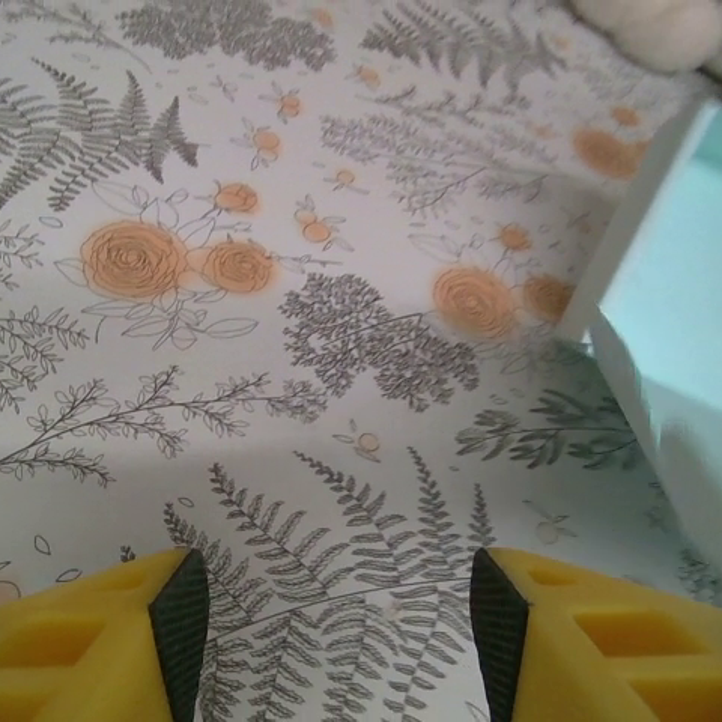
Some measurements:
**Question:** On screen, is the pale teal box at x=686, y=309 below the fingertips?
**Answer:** no

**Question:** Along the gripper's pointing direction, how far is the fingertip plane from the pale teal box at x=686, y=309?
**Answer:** about 156 mm

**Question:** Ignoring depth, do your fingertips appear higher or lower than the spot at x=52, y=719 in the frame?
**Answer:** higher

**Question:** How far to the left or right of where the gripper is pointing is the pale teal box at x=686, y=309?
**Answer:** 145 mm to the right

